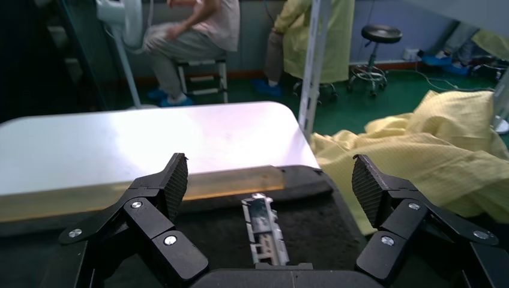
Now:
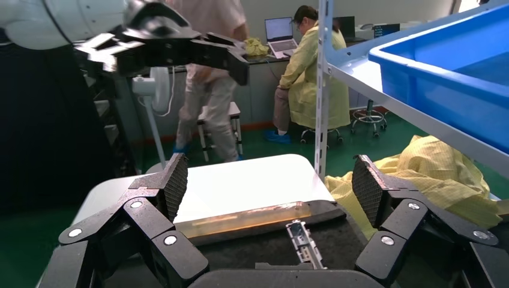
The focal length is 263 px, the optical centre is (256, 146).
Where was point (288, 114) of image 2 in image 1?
[281, 63]
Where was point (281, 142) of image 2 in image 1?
[270, 94]
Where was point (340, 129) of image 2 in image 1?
[336, 85]
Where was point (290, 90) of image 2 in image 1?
[286, 35]
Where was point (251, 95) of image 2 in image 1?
[241, 38]
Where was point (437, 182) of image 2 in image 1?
[465, 154]
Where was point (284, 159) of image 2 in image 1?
[263, 108]
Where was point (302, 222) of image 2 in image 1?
[268, 199]
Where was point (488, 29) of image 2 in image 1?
out of view
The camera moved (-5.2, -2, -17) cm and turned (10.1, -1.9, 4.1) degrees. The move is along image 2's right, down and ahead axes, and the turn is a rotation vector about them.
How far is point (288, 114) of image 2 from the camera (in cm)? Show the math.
Same point in image 1: (281, 63)
Lens distortion: small
Corrected for the turn = (281, 63) rotated by (-10.1, 1.9, -4.1) degrees = (285, 110)
Shift in y = 110 - 114 = -4 px, too small to triangulate
Depth ≈ 236.7 cm
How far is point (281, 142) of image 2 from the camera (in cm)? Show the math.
Same point in image 1: (270, 94)
Lens distortion: small
Corrected for the turn = (270, 94) rotated by (-10.1, 1.9, -4.1) degrees = (276, 140)
Shift in x = 276 - 281 = -5 px, too small to triangulate
Depth ≈ 249.3 cm
